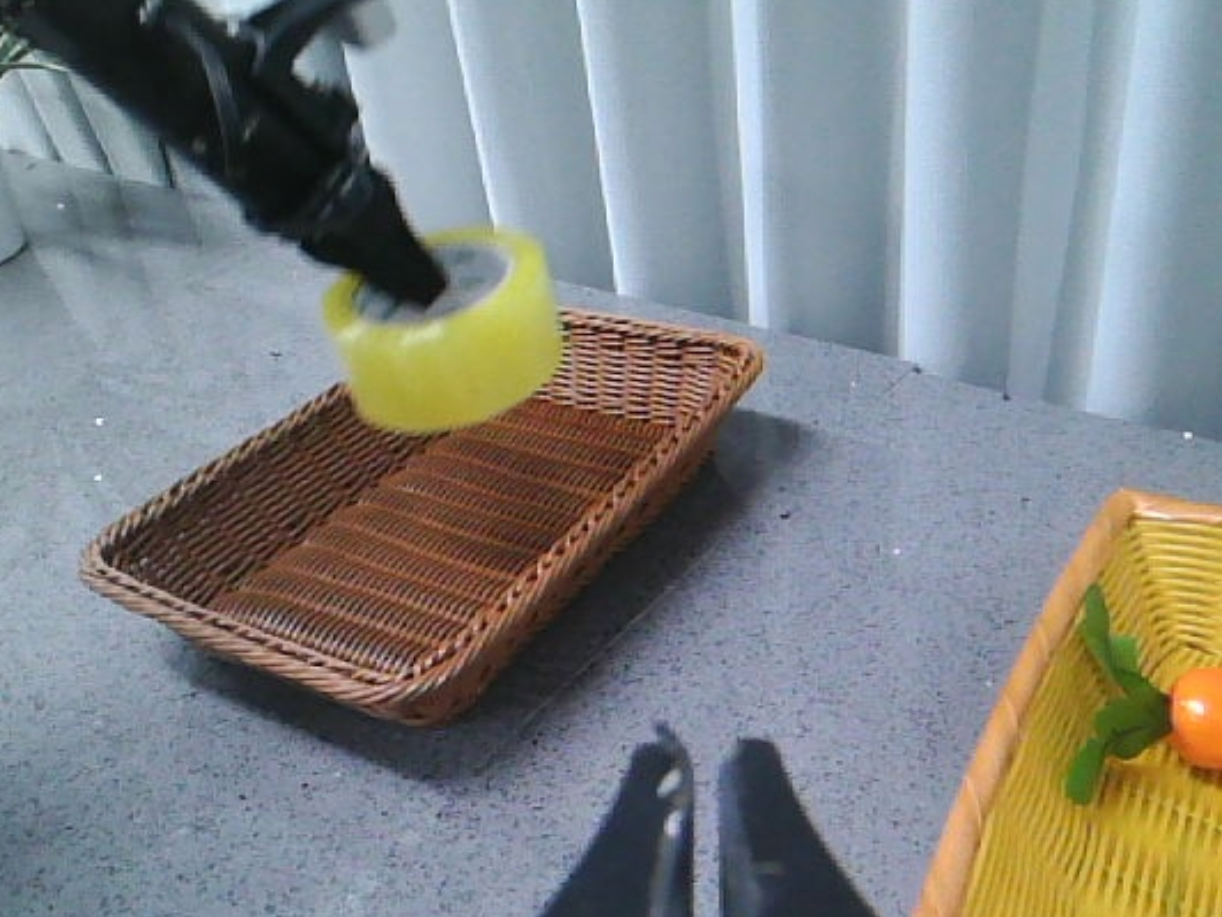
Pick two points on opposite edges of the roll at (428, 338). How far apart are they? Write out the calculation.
Physical size: about 10.4 cm
Edge pixels: (348, 367), (552, 294)
Apparent size = sqrt((552 - 348)^2 + (367 - 294)^2) = 217 px
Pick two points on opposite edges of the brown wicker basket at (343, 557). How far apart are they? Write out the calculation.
Physical size: about 34.1 cm
Edge pixels: (223, 656), (740, 338)
Apparent size = sqrt((740 - 223)^2 + (656 - 338)^2) = 607 px
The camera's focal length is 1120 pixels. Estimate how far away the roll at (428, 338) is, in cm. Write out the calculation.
Depth = focal length * physical size / apparent size = 1120 * 10.4 / 217 = 53.7 cm
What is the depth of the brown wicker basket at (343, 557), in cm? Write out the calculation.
Depth = focal length * physical size / apparent size = 1120 * 34.1 / 607 = 62.9 cm
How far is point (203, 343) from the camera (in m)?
0.938
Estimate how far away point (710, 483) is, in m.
0.685
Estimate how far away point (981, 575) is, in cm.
59.2
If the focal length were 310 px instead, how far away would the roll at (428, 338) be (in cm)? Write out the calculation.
Depth = focal length * physical size / apparent size = 310 * 10.4 / 217 = 14.9 cm
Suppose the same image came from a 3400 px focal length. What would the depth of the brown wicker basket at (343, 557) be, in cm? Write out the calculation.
Depth = focal length * physical size / apparent size = 3400 * 34.1 / 607 = 191.0 cm
